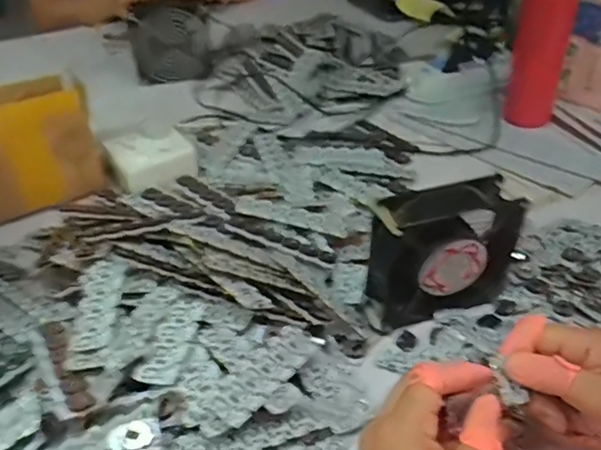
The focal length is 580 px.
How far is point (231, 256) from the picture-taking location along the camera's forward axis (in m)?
0.49

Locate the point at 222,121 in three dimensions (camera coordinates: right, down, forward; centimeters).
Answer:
(-10.6, -14.0, 78.1)

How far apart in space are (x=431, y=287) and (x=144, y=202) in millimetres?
280

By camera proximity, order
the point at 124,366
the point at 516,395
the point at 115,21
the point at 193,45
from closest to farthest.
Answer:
the point at 516,395
the point at 124,366
the point at 193,45
the point at 115,21

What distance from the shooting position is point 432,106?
77.8 centimetres

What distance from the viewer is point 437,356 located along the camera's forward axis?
0.48 metres

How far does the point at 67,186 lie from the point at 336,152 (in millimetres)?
318

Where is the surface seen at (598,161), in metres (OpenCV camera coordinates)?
(0.354, -0.076, 0.685)

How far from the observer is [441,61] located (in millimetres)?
929

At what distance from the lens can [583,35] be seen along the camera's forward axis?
749 millimetres

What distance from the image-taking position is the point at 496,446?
0.32 metres

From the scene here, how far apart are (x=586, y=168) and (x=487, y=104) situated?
0.15m

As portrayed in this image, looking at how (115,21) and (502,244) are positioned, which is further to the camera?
(115,21)

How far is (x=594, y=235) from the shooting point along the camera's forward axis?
0.57m

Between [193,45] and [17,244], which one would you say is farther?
[193,45]

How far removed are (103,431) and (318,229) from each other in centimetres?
26.3

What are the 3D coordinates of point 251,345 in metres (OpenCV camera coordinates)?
(-0.038, 0.092, 0.439)

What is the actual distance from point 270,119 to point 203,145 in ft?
0.37

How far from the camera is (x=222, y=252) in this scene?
494 millimetres

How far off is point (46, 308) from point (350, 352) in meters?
0.26

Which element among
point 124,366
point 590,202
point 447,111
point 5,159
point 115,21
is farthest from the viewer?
point 115,21

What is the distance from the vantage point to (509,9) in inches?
36.62

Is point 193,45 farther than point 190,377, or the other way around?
point 193,45
